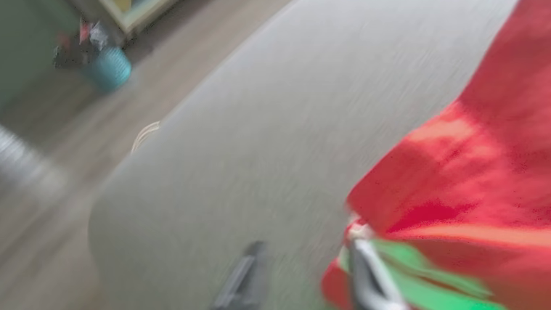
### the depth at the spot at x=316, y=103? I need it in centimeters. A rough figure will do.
27

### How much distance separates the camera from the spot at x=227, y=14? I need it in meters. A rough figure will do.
1.68

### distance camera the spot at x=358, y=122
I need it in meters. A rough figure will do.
0.23

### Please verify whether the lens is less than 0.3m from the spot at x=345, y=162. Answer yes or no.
yes

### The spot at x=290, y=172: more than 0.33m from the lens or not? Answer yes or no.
no

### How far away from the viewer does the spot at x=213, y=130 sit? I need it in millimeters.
321

